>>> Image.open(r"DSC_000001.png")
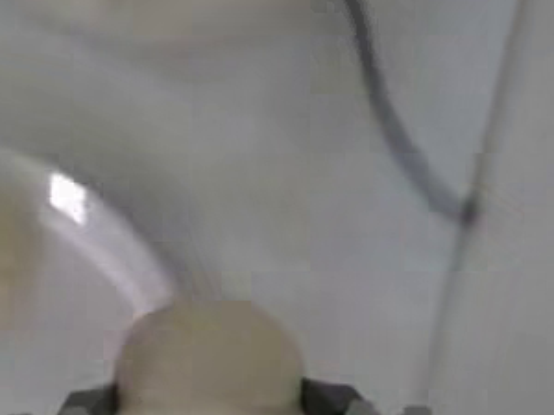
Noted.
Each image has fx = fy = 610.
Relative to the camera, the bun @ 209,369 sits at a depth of 8.9 inches.
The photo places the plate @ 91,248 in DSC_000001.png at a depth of 13.5 inches.
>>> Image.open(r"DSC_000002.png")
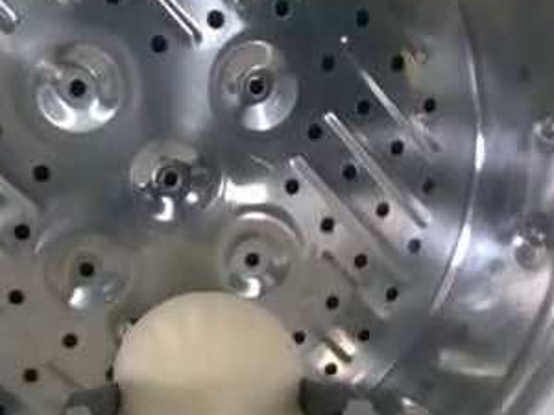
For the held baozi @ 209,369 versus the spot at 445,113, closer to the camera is the held baozi @ 209,369.
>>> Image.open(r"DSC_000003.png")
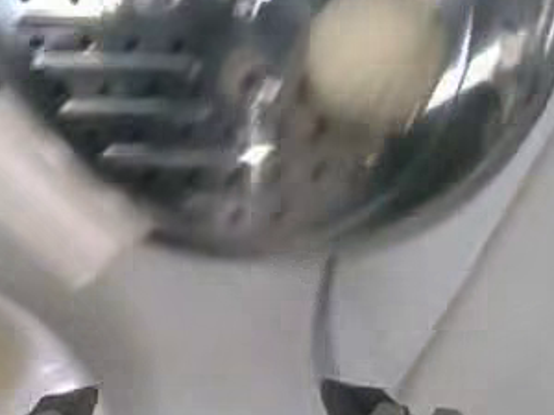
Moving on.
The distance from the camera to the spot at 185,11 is 13.0 inches.
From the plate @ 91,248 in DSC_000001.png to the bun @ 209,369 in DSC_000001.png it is 5.8 inches.
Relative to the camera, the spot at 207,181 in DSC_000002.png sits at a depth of 9.9 inches.
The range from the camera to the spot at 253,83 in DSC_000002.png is 10.0 inches.
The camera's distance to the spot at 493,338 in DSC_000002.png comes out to 10.2 inches.
